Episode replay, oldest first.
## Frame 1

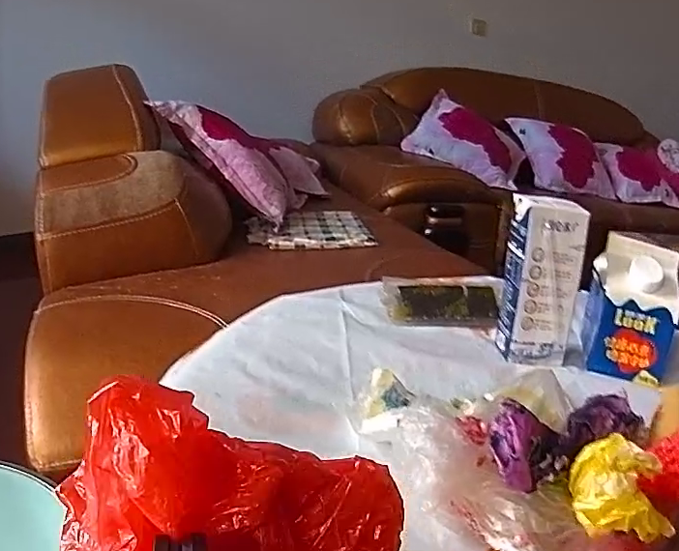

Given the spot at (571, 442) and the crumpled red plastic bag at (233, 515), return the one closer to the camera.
crumpled red plastic bag at (233, 515)
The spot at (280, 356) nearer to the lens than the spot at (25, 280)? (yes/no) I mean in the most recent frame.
yes
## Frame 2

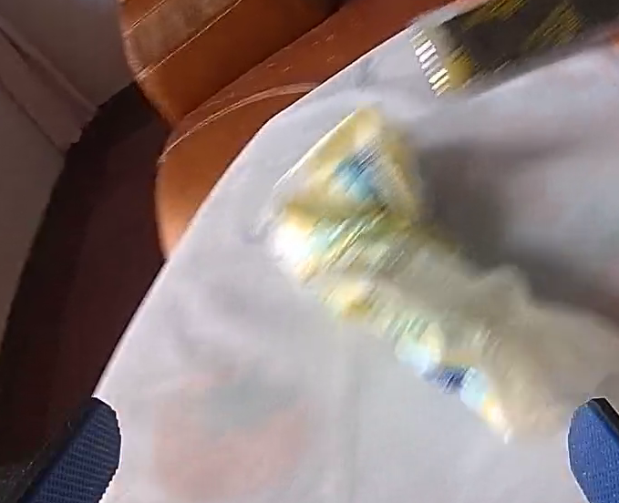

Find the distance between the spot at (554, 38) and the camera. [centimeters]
22.4
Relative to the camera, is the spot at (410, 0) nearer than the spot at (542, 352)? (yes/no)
no
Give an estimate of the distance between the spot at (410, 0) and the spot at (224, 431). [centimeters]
87.5
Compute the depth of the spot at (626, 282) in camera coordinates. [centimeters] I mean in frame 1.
46.0
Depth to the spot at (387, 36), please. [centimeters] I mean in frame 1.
286.1
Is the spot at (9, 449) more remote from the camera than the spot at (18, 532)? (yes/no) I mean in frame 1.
yes
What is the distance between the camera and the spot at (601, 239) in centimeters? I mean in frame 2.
16.1
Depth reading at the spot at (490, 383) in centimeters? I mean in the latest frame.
12.9
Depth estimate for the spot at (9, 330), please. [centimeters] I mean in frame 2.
157.8
